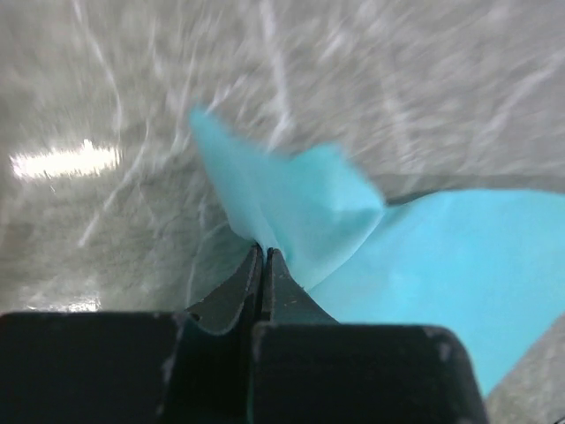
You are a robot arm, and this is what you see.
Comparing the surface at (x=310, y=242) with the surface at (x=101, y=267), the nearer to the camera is the surface at (x=101, y=267).
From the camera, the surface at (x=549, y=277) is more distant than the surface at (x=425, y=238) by 0.08 metres.
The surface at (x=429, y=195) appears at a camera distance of 0.35 metres.
